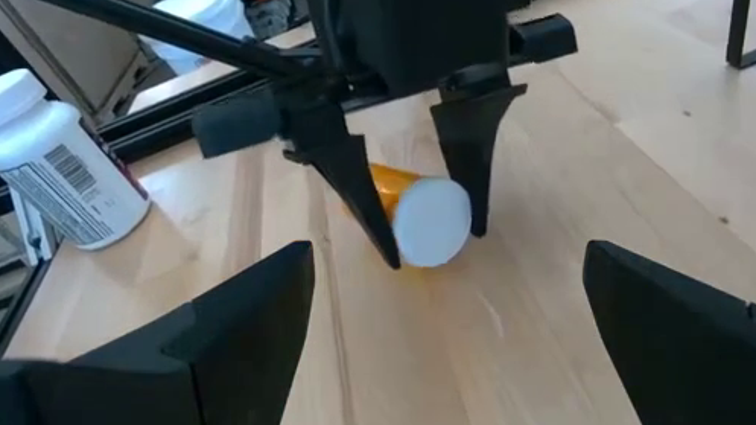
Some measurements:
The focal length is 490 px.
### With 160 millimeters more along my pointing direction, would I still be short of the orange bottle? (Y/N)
N

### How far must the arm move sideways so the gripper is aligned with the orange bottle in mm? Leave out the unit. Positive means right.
-5

